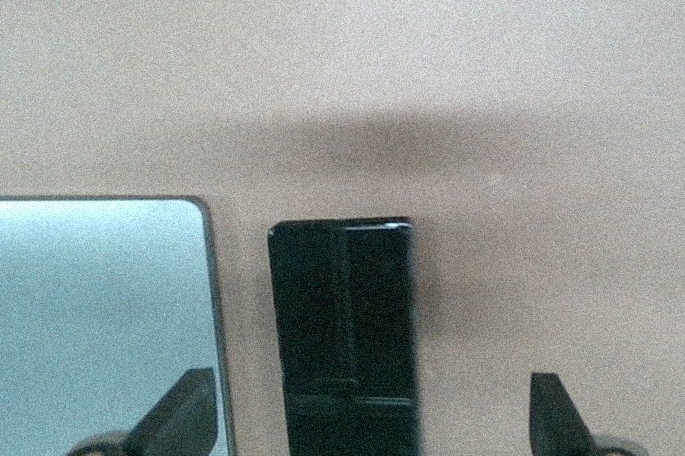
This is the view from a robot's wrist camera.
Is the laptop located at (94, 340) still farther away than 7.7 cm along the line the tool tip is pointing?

yes

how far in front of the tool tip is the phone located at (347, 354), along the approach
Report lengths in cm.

Looks like 10.9 cm.

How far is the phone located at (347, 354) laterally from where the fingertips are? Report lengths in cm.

Something like 2.2 cm to the left.

